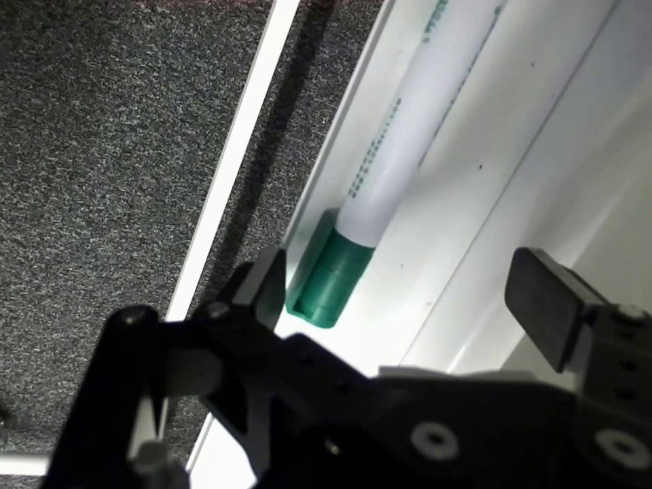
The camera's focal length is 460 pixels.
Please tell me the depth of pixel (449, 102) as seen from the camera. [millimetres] 140 mm
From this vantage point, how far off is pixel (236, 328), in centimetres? 10.8 cm
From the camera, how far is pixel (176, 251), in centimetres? 86.2 cm
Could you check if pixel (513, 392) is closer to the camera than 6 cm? no
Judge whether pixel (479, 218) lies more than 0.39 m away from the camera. no
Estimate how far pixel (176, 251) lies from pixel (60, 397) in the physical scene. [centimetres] 41.7 cm
